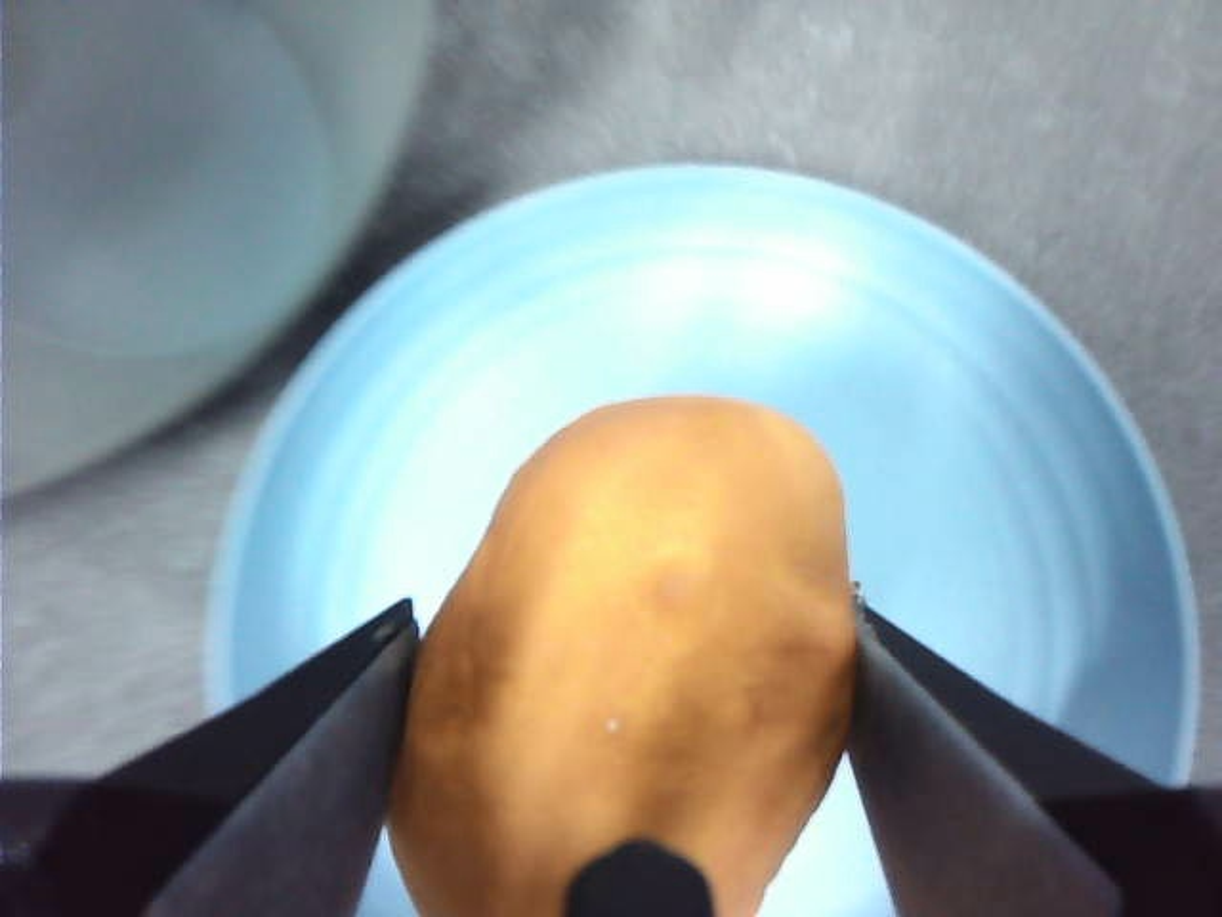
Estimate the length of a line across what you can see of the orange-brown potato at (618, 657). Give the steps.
Real size ≈ 5.7 cm
Endpoints: (419, 657), (854, 657)
Size in pixels = 854 − 419 = 435 px
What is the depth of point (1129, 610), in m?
0.19
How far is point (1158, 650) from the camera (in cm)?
18.1
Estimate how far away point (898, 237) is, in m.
0.20
